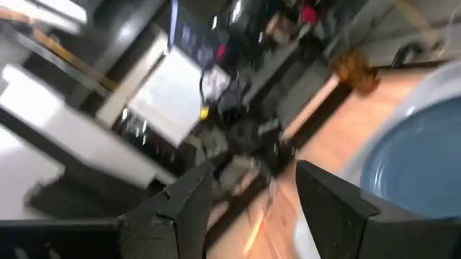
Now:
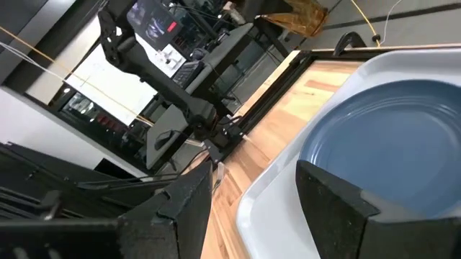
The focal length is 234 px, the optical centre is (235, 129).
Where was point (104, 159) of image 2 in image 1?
[154, 178]
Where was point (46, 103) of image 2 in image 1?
[109, 126]
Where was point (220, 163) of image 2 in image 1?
[271, 182]
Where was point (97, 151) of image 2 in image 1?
[149, 170]
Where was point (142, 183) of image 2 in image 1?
hidden
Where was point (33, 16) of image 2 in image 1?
[103, 53]
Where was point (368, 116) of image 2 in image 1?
[443, 129]
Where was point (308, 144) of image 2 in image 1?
[371, 161]
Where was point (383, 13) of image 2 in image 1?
[444, 18]
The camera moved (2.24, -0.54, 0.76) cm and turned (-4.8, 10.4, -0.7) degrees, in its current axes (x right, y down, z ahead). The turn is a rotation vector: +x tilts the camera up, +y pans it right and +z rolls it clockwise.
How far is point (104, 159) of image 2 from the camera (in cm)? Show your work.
In image 1: (154, 178)
Lens distortion: small
Without the rotation = (154, 178) rotated by (4.8, -10.4, 0.7) degrees = (104, 160)
Disparity in y = 160 - 159 = 1 px, too small to triangulate
Estimated depth: about 327.3 cm
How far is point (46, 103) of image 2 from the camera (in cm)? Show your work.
In image 1: (109, 126)
Lens distortion: small
Without the rotation = (109, 126) rotated by (4.8, -10.4, 0.7) degrees = (47, 103)
Disparity in x = 47 - 46 = 1 px, too small to triangulate
Estimated depth: about 300.9 cm
